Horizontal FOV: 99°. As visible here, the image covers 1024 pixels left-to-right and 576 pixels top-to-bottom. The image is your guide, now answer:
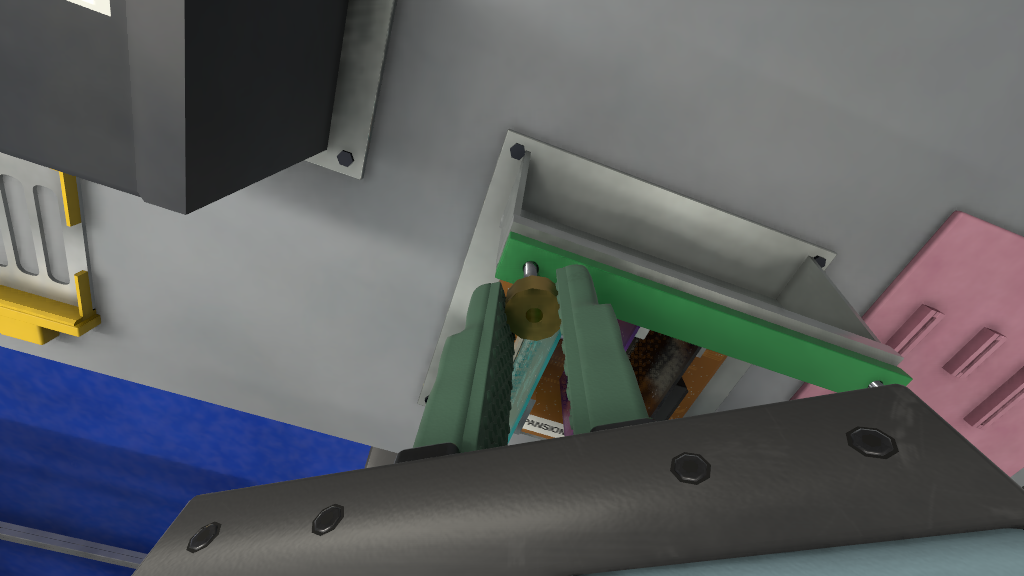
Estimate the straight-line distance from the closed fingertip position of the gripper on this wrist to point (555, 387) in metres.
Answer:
0.17

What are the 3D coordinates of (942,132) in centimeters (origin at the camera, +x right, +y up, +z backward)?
(22.8, 8.2, -23.2)

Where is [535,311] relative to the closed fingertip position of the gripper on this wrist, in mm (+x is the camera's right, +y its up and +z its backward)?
(0, -4, 4)

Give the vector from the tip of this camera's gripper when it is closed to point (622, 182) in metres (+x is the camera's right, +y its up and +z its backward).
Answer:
(0.054, 0.063, -0.094)

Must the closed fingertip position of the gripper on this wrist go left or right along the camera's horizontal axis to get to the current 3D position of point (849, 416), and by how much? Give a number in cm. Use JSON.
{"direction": "right", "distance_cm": 3.5}

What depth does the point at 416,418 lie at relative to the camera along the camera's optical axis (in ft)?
1.12

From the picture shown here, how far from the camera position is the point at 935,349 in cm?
28.8

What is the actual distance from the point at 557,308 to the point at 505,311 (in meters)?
0.02

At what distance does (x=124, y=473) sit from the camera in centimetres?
164.8

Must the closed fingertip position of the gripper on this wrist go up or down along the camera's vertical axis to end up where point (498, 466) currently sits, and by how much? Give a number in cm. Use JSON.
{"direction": "down", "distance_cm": 2.2}

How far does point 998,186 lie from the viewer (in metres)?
0.24

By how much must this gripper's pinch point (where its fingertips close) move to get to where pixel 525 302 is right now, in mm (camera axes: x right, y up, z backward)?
(-4, -1, 13)

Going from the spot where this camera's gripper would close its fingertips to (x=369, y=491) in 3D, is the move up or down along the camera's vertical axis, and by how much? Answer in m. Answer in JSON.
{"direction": "down", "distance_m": 0.026}

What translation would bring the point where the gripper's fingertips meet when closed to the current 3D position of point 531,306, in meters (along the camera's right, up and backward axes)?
(-0.002, -0.002, 0.013)

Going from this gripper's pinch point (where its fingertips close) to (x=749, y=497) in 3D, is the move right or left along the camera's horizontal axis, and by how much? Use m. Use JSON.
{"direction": "right", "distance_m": 0.019}

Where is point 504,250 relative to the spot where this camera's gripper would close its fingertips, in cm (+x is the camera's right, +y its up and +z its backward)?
(-1.1, 1.8, -1.5)

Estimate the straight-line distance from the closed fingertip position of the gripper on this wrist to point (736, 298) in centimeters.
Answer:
9.2

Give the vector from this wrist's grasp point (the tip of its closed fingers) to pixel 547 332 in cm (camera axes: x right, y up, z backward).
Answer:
(0.4, -1.1, 0.8)

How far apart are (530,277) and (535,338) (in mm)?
20

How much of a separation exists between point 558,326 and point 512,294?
0.02 metres
